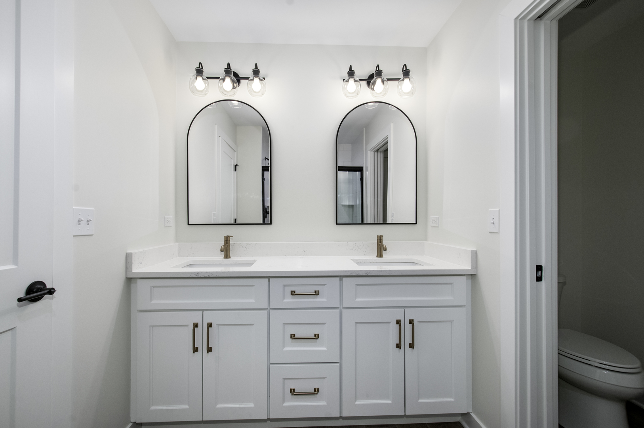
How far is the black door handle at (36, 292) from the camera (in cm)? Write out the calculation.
Edge pixels: (18, 302), (50, 287)
Actual size ≈ 11.3 cm
Apparent size = √((50 - 18)² + (302 - 287)²) = 35 px
Focal length ≈ 270 px
Distance = focal length × actual size / apparent size = 270 × 11.3 / 35 = 87.2 cm
